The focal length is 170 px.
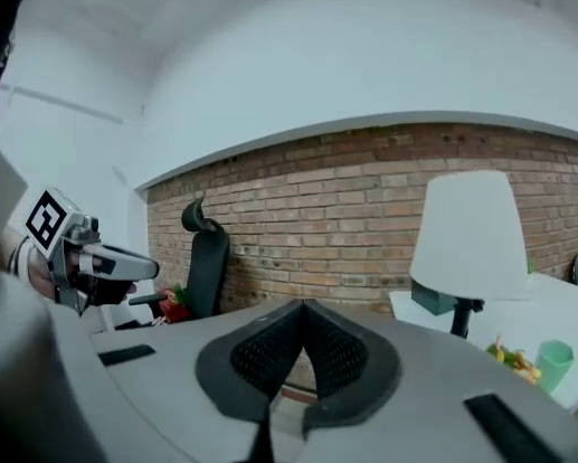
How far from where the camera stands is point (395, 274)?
2.025ft

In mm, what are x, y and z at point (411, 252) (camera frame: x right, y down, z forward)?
(491, 92, 585)

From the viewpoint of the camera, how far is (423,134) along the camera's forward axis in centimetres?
52.4

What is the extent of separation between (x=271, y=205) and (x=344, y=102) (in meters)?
0.568

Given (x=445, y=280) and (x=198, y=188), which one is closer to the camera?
(x=445, y=280)

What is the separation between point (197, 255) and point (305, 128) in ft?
3.027

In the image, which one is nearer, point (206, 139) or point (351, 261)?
point (351, 261)

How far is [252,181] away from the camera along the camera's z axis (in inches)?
35.08

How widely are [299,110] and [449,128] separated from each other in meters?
0.667

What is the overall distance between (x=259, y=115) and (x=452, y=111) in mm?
799

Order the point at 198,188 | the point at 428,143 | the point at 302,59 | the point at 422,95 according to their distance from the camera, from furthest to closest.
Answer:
the point at 198,188 → the point at 302,59 → the point at 428,143 → the point at 422,95

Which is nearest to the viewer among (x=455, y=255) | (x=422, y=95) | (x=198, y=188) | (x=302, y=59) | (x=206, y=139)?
(x=455, y=255)

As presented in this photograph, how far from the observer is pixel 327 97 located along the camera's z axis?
552 mm

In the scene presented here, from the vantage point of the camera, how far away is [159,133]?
1.126 m

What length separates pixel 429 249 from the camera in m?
0.218

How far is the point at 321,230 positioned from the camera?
744mm

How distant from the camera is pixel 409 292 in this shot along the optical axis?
57.0cm

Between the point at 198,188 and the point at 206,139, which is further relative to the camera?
the point at 198,188

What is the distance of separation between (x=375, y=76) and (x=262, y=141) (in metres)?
0.561

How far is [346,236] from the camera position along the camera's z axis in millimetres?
699

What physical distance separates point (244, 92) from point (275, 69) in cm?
19.9

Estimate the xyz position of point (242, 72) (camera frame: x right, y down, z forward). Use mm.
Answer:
(-292, -892, 730)

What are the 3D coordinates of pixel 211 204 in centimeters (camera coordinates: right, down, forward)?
(-48.9, -16.7, 103.5)
